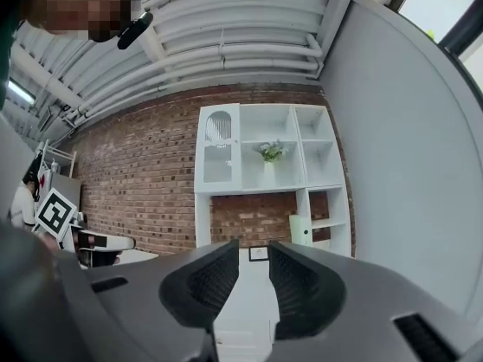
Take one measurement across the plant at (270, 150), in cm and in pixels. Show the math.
Actual size ~ 15.8 cm
Edges: (262, 156), (282, 143)
Size in pixels = sqrt((282 - 262)**2 + (156 - 143)**2) = 24 px
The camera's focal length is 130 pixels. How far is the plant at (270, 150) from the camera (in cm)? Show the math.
Distance = focal length * actual size / size in pixels = 130 * 15.8 / 24 = 85.6 cm
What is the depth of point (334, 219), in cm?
90.5
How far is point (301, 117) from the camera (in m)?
1.06
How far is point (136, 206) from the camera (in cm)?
112.3
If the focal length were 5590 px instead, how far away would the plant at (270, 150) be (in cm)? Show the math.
Distance = focal length * actual size / size in pixels = 5590 * 15.8 / 24 = 3680.1 cm
